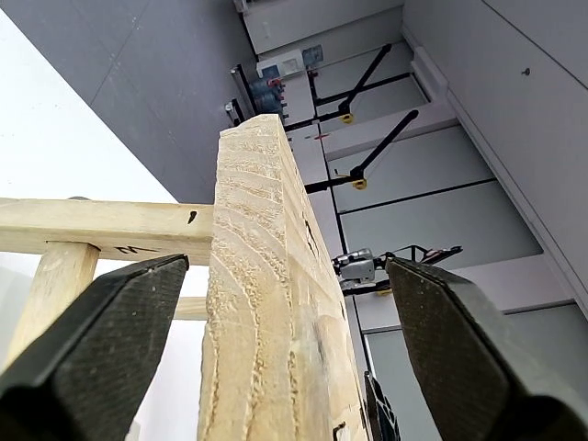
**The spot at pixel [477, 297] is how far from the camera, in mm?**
roughly 65 millimetres

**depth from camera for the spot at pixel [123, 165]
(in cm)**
roughly 35.0 centimetres

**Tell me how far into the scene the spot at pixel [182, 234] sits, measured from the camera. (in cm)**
roughly 11.8 centimetres

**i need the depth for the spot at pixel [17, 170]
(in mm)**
roughly 230 millimetres

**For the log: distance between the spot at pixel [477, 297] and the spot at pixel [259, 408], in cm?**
roughly 5.6 centimetres

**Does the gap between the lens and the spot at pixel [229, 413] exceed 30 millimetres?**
yes

